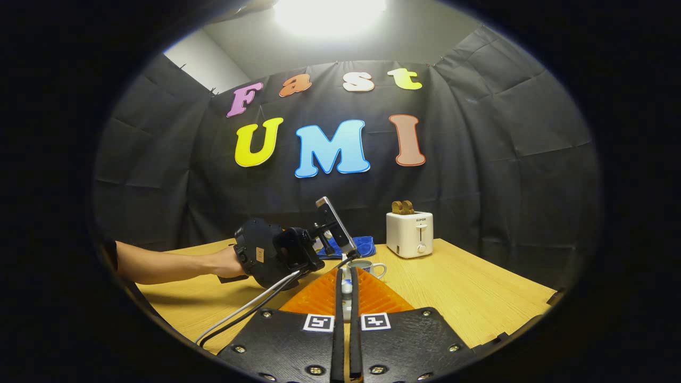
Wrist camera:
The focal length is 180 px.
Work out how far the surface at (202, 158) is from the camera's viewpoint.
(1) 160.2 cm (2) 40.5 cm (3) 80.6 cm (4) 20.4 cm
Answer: (3) 80.6 cm
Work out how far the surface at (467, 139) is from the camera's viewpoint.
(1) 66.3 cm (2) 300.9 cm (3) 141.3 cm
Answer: (1) 66.3 cm
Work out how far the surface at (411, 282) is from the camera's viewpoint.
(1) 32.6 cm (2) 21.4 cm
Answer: (1) 32.6 cm
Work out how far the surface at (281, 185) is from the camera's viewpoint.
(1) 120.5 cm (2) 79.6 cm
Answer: (2) 79.6 cm
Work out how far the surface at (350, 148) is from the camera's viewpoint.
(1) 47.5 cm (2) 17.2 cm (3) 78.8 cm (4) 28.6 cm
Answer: (3) 78.8 cm
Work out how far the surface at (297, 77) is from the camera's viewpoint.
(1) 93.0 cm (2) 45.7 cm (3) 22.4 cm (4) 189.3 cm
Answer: (1) 93.0 cm
